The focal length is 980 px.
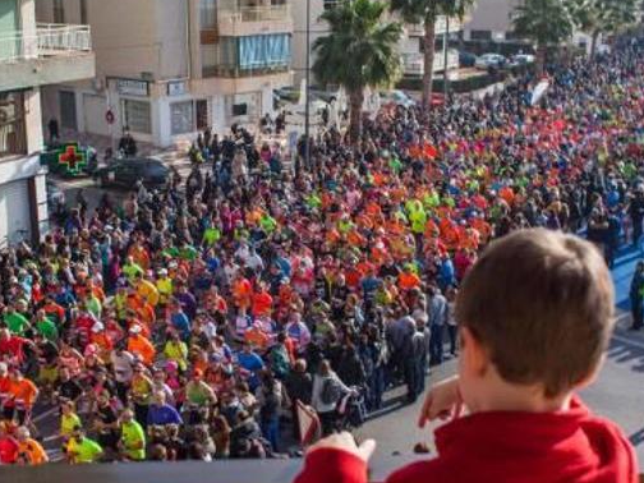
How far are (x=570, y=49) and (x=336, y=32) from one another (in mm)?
34652

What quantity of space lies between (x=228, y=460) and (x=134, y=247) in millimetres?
19061

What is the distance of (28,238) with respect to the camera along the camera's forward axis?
2714 cm

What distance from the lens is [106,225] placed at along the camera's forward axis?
894 inches

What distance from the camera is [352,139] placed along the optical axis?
37.8 metres

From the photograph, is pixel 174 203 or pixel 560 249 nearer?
pixel 560 249

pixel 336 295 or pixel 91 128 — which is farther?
pixel 91 128

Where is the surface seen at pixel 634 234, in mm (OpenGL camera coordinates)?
(7937, 172, -25850)

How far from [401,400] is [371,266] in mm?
3380

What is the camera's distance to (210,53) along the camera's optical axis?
4371cm

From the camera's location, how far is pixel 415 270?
19.2 metres

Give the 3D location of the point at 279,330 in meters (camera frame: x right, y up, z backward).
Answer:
(-0.74, -1.53, -16.83)

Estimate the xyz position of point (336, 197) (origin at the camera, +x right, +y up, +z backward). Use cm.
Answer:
(36, 112, -2499)

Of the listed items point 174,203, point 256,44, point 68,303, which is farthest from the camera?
point 256,44

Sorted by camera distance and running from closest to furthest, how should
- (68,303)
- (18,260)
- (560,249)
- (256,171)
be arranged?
1. (560,249)
2. (68,303)
3. (18,260)
4. (256,171)

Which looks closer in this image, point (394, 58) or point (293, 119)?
point (394, 58)

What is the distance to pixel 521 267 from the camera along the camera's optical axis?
1563 mm

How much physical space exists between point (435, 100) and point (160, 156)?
1742 centimetres

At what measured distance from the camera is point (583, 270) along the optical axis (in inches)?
62.0

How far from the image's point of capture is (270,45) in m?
45.2

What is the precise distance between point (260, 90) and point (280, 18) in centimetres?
342

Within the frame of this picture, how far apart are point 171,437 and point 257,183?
1574 centimetres

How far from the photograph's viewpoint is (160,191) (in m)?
28.8
